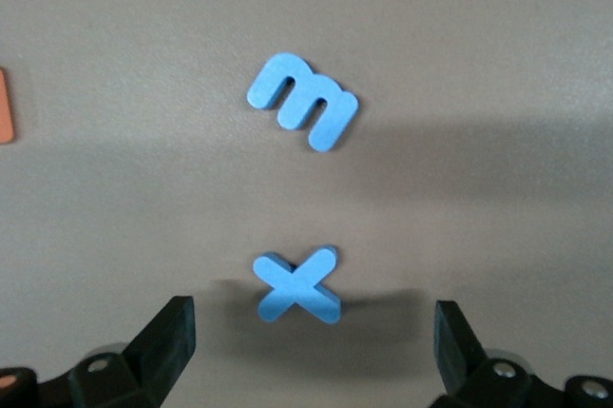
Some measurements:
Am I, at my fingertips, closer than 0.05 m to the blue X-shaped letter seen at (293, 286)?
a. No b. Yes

b

